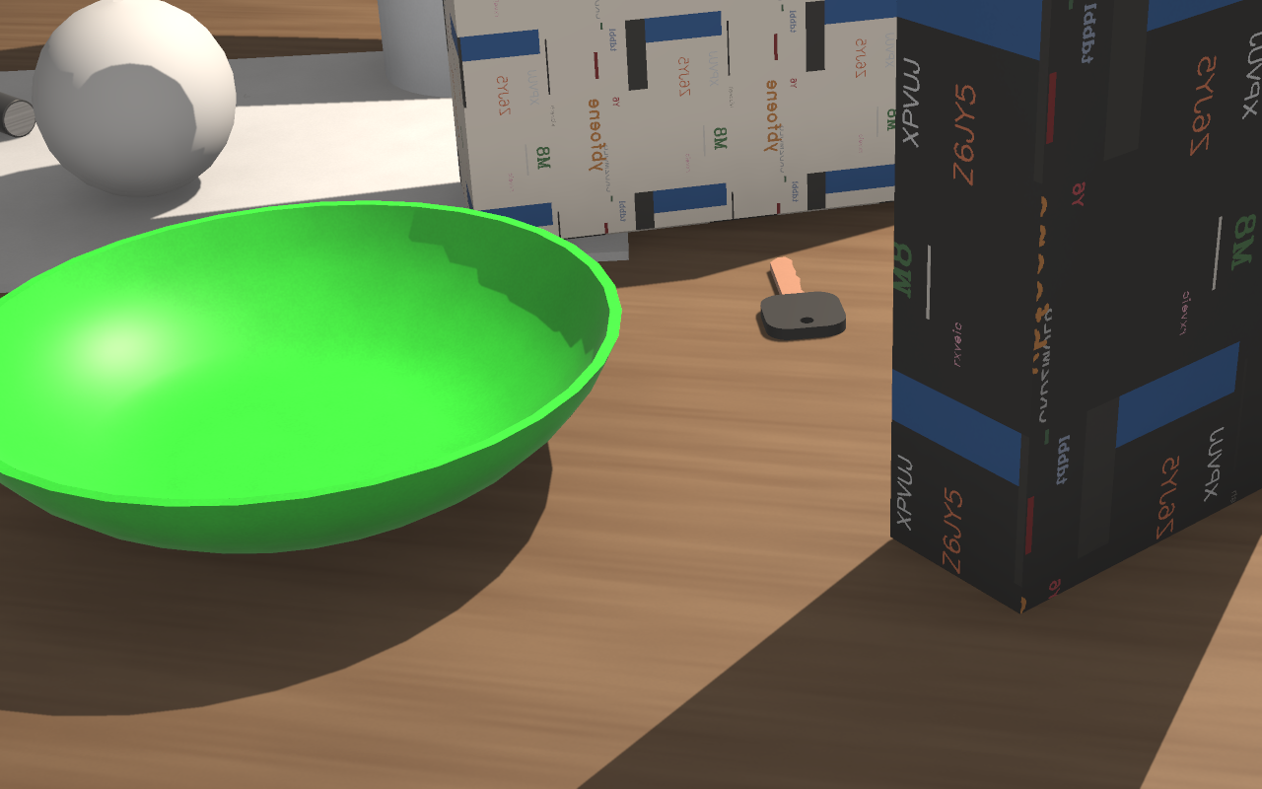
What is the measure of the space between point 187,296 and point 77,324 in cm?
3.4

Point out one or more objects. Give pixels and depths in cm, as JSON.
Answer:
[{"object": "key", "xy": [800, 308], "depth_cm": 56.6}, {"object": "ball", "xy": [134, 97], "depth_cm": 62.8}]

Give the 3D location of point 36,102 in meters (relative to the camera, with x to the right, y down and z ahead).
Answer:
(-0.195, -0.096, 0.643)

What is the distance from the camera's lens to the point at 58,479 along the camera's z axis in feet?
1.57

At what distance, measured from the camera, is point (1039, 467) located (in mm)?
415

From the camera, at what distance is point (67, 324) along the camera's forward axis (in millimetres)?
529

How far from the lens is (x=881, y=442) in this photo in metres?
0.50

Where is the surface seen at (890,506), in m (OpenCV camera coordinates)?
(0.061, 0.026, 0.457)

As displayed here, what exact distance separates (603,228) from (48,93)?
18.6cm

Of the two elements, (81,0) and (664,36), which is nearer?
(664,36)

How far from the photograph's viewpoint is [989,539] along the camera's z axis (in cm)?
43.1

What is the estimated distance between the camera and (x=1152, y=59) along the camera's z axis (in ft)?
1.28

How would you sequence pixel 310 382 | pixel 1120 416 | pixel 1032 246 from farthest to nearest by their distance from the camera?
pixel 310 382
pixel 1120 416
pixel 1032 246

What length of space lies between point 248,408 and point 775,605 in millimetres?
167

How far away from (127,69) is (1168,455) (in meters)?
0.36

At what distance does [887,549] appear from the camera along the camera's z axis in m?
0.46

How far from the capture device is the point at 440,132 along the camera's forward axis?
712mm

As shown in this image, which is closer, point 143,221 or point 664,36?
point 664,36
